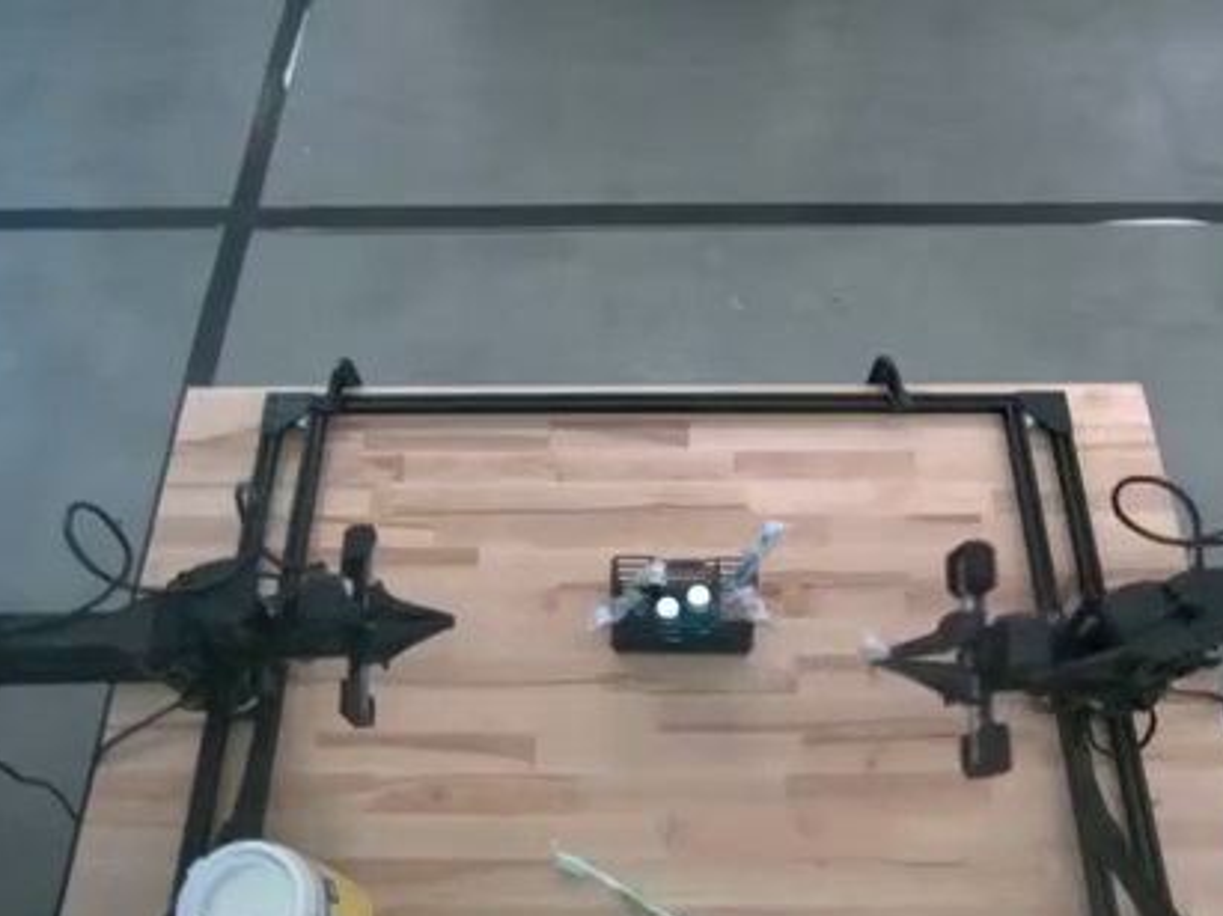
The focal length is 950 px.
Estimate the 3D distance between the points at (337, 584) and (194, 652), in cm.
13.7
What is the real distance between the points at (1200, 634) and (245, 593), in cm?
77.9
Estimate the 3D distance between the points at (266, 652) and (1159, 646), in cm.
73.4
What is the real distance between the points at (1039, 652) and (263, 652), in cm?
65.7
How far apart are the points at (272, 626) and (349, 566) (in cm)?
8.8
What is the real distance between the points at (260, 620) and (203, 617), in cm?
5.5
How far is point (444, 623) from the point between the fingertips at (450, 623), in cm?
0.8
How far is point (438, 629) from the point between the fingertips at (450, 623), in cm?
1.5
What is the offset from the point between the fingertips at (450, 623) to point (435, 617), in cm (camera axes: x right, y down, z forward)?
-1.3, -0.6, -0.7
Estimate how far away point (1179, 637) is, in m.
0.678
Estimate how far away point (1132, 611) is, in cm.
68.7
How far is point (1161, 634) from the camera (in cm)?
67.9
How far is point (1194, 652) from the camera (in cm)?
75.9
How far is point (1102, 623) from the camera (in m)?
0.710
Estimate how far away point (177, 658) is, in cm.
82.6
